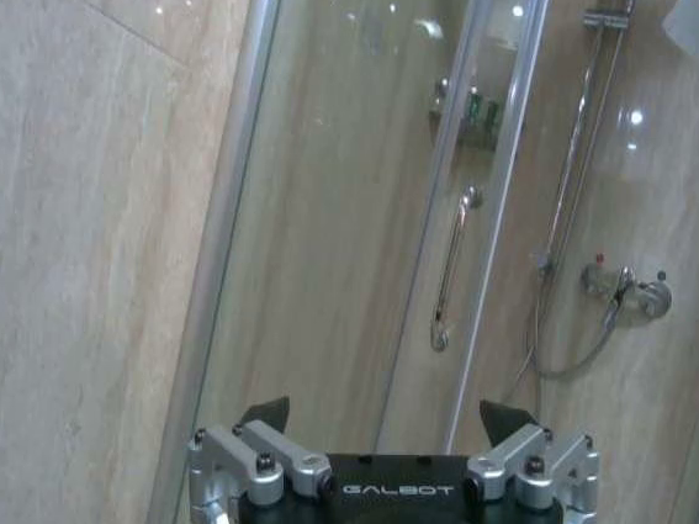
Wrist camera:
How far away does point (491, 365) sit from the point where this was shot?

116.4 centimetres

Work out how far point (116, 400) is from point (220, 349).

15.4 centimetres

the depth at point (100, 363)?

58.0 centimetres

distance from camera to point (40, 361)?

52.2 centimetres

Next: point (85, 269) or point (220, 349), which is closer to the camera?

point (85, 269)

